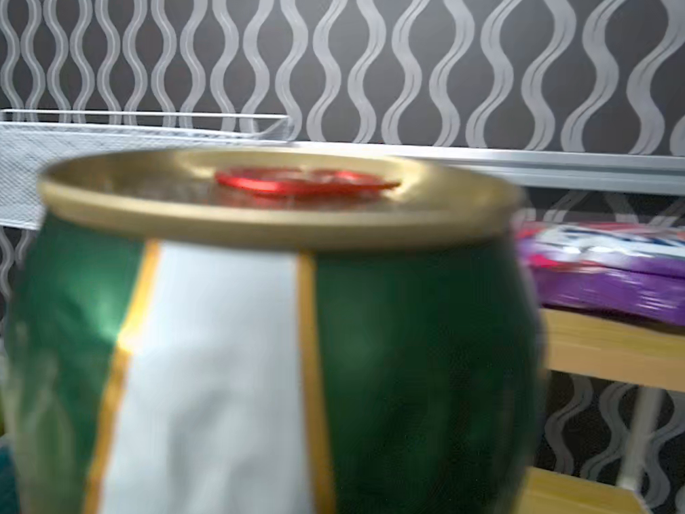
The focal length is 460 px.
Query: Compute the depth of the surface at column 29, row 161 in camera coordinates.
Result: 43.0 cm
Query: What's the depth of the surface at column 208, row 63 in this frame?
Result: 53.2 cm
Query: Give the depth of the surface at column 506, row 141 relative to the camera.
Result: 49.4 cm
